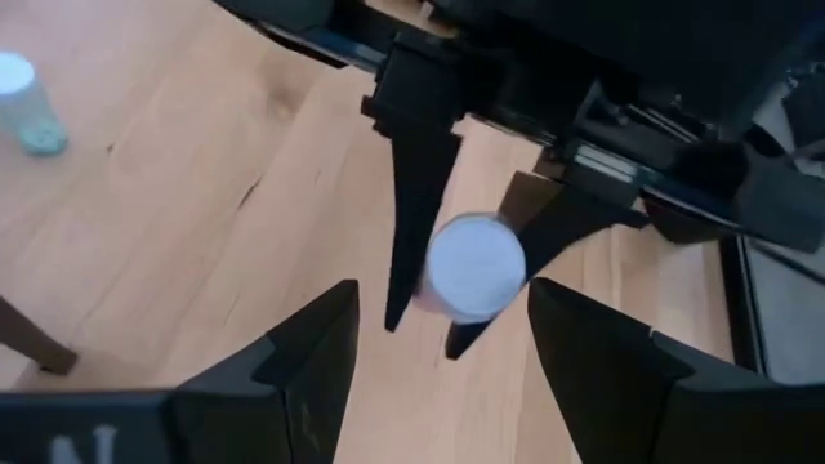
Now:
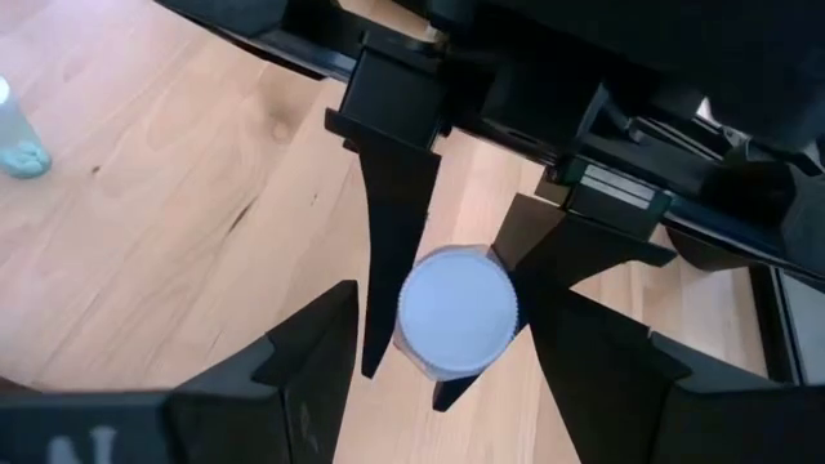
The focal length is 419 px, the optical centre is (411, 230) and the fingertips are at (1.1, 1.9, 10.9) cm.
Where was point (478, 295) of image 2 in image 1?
[493, 253]
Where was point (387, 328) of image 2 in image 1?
[409, 286]
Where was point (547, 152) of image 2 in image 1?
[548, 135]
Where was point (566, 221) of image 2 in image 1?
[563, 192]
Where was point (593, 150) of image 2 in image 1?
[587, 133]
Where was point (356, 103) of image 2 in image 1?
[387, 92]
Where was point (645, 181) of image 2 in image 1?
[628, 158]
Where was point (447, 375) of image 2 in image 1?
[465, 318]
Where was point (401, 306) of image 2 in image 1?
[427, 264]
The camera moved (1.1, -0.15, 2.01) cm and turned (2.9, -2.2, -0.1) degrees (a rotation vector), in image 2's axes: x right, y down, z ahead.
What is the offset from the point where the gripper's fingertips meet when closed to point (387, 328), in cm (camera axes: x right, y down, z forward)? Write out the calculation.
Match in image 1: (409, 286)
Lens distortion: small
Corrected for the turn = (409, 286) rotated by (-2.9, 2.2, 0.1) degrees = (425, 308)
Parallax in x = 425 - 387 = 38 px
Pixels from centre = 425 - 411 = 14 px
Depth = (focal length * move right - pixels from centre * move ahead) / parallax = (419 * 1.1 - 14 * 2.01) / 38 = (460.9 - 28.14) / 38 = 432.76 / 38 = 11.4 cm
Right of the camera = (x - centre x) * depth / focal length = (387 - 411) * 11.4 / 419 = -0.7 cm
Down from the camera = (y - centre y) * depth / focal length = (328 - 230) * 11.4 / 419 = 2.7 cm
From the fingertips = (right, down, depth) - fingertips = (-0.7, 2.7, 11.4) - (1.1, 1.9, 10.9) = (-1.8, 0.8, 0.5) cm
Between the fingers? yes
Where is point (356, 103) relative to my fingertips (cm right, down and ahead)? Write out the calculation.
Match in image 1: (387, 92)
Lens distortion: small
Corrected for the turn = (387, 92) rotated by (-2.9, 2.2, 0.1) degrees = (404, 115)
Parallax in x = 404 - 356 = 48 px
Pixels from centre = 404 - 411 = -7 px
Depth = (focal length * move right - pixels from centre * move ahead) / parallax = (419 * 1.1 - (-7) * 2.01) / 48 = (460.9 - (-14.07)) / 48 = 474.97 / 48 = 9.9 cm
Right of the camera = (x - centre x) * depth / focal length = (356 - 411) * 9.9 / 419 = -1.3 cm
Down from the camera = (y - centre y) * depth / focal length = (103 - 230) * 9.9 / 419 = -3.0 cm
From the fingertips = (right, down, depth) - fingertips = (-1.3, -3.0, 9.9) - (1.1, 1.9, 10.9) = (-2.4, -4.9, -1.0) cm
Between the fingers? no
